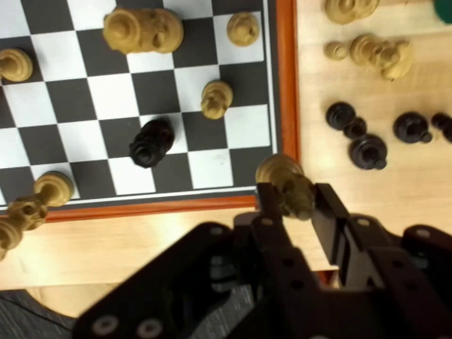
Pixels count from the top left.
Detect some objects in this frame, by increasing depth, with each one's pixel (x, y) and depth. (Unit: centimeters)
- black chess piece: [150, 145], 26.6 cm
- black chess piece: [339, 115], 32.4 cm
- black chess piece: [411, 127], 32.7 cm
- black chess piece: [357, 128], 32.8 cm
- black chess piece: [367, 151], 33.2 cm

